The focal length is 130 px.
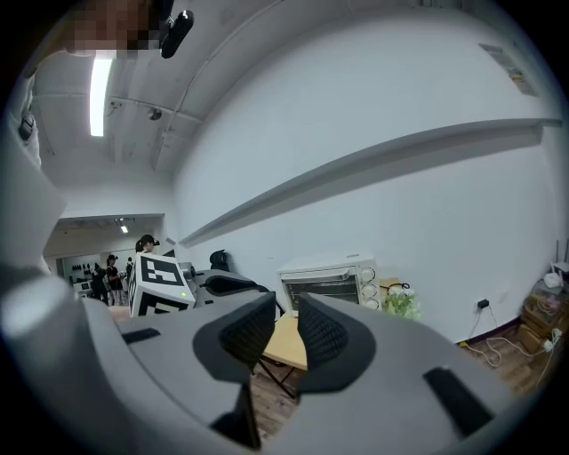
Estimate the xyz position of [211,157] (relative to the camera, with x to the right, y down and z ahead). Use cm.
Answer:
(-92.7, -85.4, 140.6)

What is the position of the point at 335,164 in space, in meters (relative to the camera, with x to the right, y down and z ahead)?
(0.297, -0.382, 0.749)

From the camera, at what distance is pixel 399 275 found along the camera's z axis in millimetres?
665

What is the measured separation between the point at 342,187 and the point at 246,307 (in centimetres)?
89.8

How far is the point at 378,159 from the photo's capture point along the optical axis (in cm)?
68.6

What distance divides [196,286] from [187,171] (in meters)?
2.54

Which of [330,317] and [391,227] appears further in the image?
[391,227]

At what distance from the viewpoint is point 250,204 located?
1178 mm

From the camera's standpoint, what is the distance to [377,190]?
71.4 cm

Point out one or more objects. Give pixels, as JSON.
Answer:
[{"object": "toaster oven", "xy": [326, 283]}]

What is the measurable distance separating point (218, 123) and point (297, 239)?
1726 mm

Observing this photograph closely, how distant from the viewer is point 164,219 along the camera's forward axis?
2298 mm

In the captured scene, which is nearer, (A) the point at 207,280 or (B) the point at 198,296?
(B) the point at 198,296

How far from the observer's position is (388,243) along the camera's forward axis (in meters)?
0.70

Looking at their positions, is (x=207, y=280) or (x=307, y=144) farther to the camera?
(x=307, y=144)

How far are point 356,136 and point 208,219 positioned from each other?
5.348ft

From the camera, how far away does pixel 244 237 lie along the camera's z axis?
1353 millimetres

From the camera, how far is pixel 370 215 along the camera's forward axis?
0.75 meters
